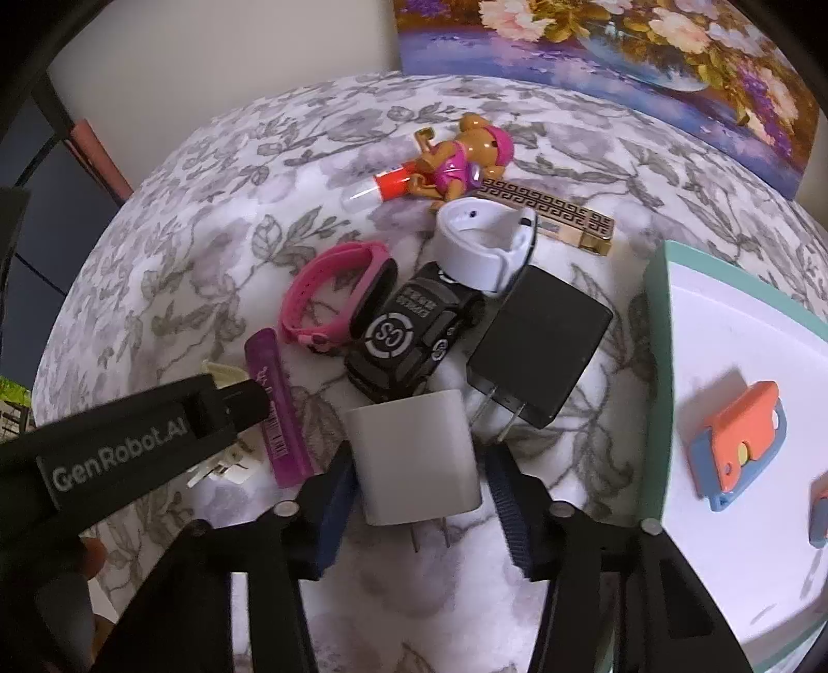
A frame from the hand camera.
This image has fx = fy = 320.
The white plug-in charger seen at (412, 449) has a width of 39 millimeters.
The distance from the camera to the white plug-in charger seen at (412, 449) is 99 millimeters.
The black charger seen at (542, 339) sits 106 millimeters from the camera.
